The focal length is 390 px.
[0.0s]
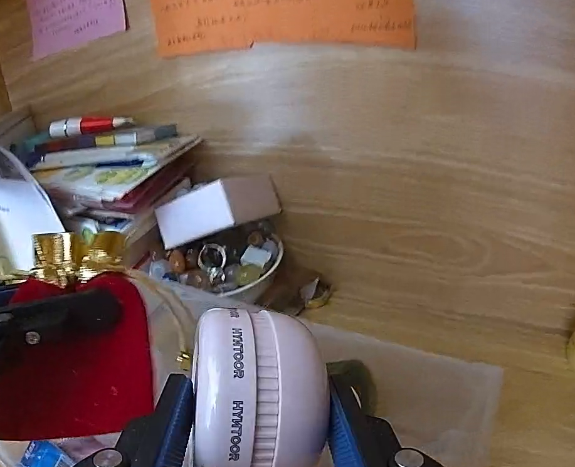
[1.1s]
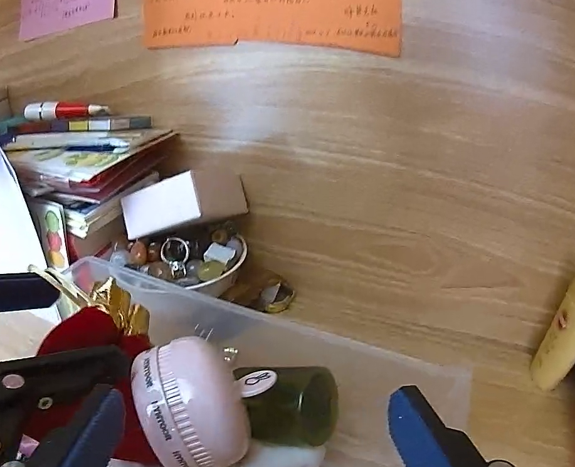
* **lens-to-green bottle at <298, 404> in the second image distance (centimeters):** 16.6
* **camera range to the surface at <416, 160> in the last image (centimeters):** 26.7
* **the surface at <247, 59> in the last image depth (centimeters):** 27.5
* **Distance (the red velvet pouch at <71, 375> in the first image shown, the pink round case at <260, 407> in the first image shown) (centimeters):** 8.2
